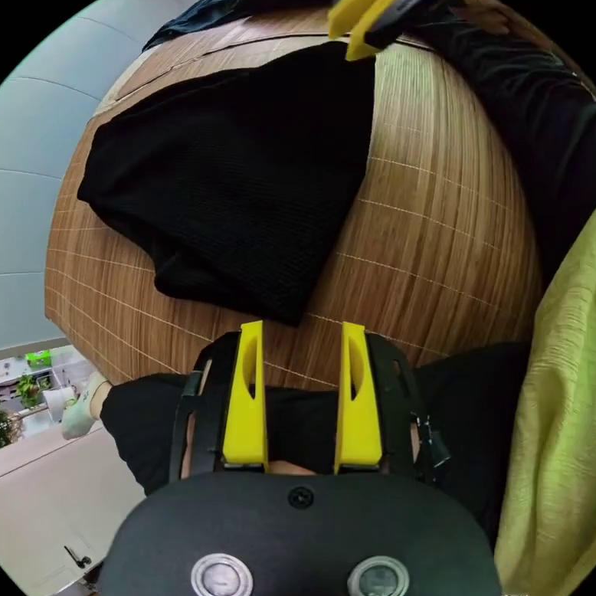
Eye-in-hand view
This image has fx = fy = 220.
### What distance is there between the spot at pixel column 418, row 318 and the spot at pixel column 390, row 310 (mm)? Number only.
35

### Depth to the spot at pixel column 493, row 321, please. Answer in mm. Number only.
199

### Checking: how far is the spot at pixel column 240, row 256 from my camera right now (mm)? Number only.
220

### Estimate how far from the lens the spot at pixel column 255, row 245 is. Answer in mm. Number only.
217

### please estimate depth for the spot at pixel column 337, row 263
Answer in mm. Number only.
242

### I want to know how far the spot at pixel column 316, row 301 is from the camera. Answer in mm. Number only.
248

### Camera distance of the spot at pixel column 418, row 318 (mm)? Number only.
222

